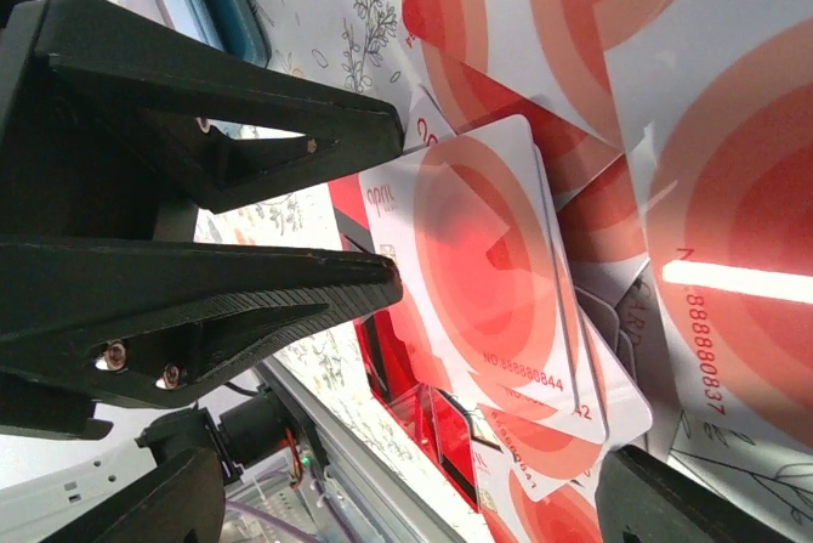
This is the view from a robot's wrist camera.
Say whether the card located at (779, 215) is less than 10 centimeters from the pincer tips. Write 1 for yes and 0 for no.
1
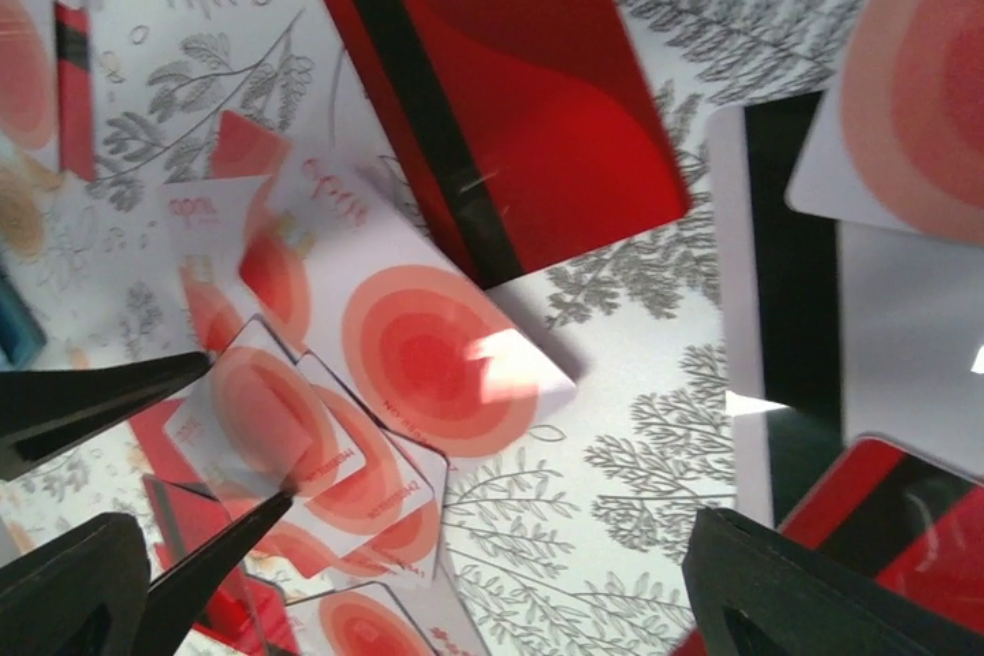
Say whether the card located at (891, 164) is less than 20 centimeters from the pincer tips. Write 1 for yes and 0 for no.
1
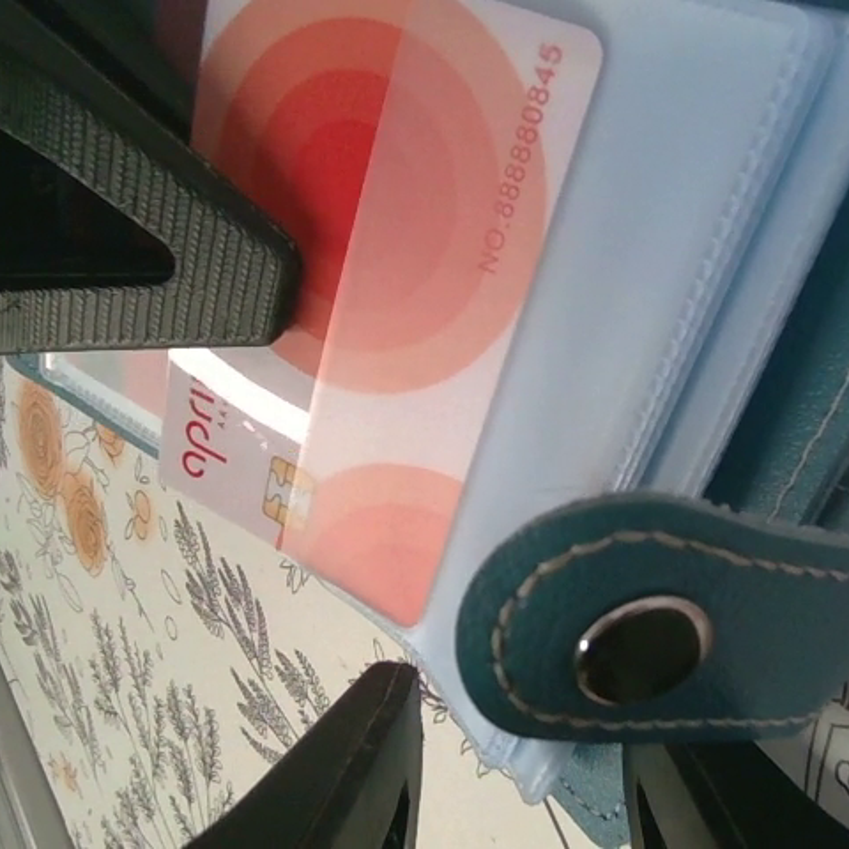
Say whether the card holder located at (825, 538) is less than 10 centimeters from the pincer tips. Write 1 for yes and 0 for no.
1
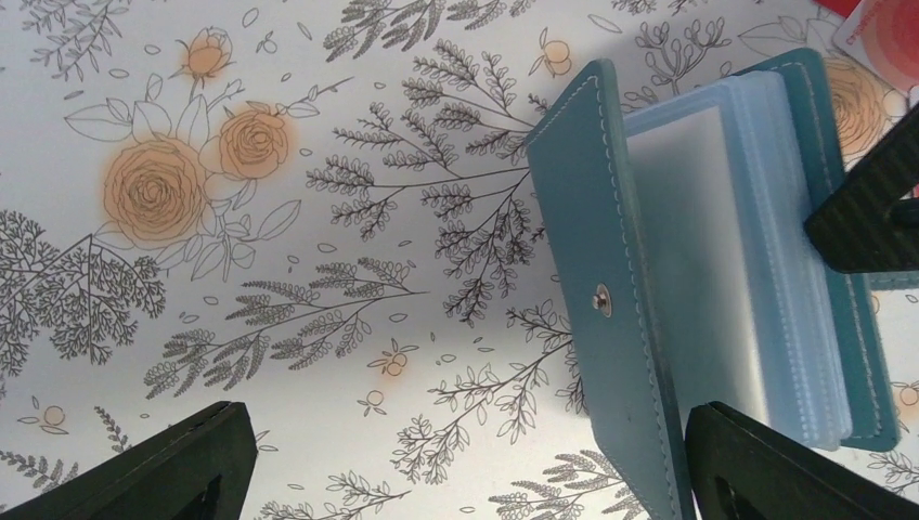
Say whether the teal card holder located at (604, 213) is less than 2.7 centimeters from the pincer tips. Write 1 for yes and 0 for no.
0
